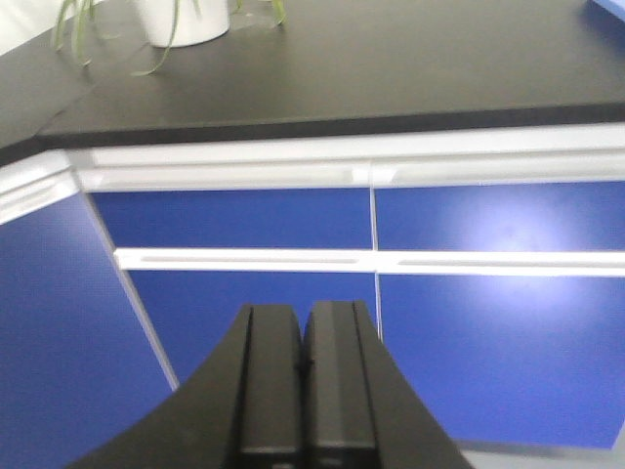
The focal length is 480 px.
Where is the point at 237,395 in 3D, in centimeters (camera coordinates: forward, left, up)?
(8.1, 1.1, -3.1)

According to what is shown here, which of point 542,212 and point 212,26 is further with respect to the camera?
point 212,26

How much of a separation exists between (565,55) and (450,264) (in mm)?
286

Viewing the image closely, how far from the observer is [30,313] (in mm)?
693

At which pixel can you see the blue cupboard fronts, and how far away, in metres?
(245, 225), 0.648 metres

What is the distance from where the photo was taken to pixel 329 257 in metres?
0.656

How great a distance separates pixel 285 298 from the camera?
0.721 meters

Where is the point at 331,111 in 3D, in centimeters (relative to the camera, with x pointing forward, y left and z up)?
(53.1, -3.1, 11.4)

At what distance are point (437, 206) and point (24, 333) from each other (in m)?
0.611

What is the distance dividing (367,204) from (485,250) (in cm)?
16.1

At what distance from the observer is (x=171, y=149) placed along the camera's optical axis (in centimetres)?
58.4

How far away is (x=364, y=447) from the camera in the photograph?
0.072 metres

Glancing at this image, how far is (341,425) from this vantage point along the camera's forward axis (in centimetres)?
7.7

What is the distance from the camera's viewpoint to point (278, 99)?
57.7 centimetres

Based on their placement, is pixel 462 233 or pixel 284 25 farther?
pixel 284 25

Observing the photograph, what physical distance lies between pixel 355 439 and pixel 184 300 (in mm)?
726

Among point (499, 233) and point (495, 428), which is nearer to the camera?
point (499, 233)

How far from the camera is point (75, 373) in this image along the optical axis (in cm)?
79.0
